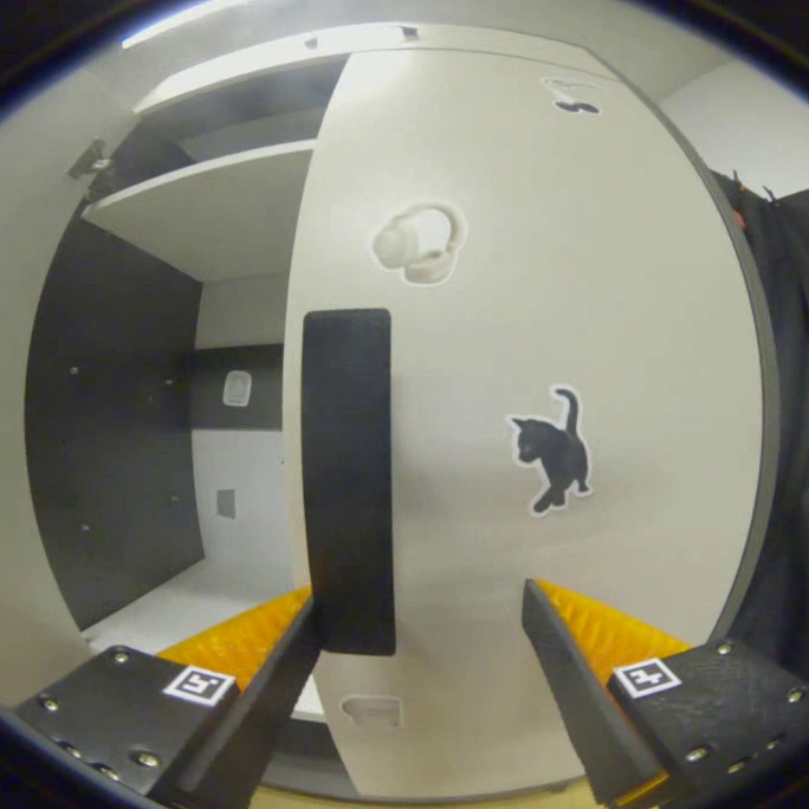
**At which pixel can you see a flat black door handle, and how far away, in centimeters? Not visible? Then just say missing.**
(x=347, y=472), 12.1 cm

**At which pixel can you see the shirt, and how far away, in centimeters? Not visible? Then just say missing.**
missing

